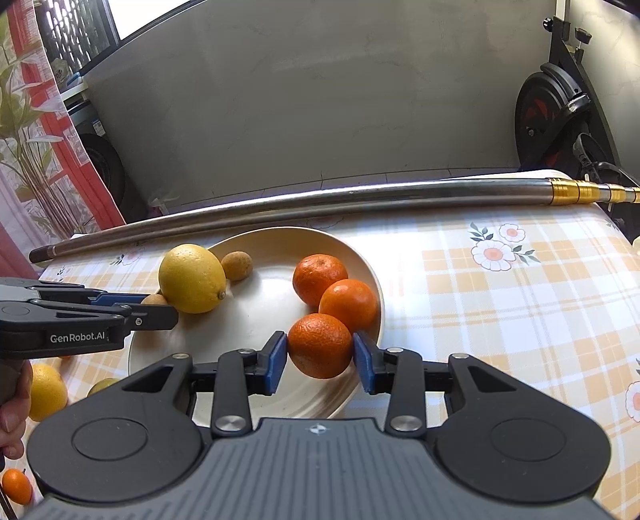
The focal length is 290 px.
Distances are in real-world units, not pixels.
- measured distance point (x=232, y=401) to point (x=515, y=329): 18.7 cm.
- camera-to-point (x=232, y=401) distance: 6.6 cm.
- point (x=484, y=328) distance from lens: 17.7 cm.
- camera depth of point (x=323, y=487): 3.9 cm.
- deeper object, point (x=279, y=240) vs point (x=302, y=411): Point (x=279, y=240).
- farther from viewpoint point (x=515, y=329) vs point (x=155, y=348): Point (x=155, y=348).
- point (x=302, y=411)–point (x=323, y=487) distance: 13.2 cm.
